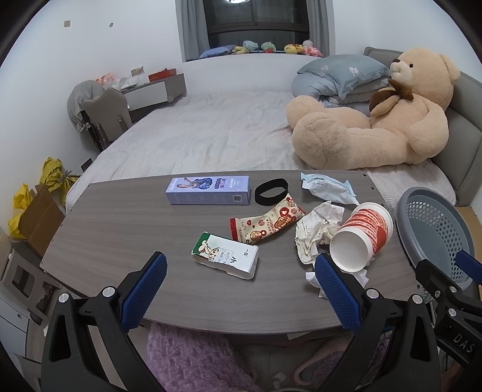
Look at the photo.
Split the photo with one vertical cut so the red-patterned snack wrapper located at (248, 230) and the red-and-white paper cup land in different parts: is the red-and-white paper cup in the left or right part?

Right

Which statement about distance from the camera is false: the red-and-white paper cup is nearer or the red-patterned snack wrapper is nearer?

The red-patterned snack wrapper is nearer

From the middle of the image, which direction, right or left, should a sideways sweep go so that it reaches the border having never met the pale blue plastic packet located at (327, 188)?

Left

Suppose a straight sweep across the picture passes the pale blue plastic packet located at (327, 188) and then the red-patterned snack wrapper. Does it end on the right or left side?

Left

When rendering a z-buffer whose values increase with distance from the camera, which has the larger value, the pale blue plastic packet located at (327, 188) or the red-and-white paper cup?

The pale blue plastic packet

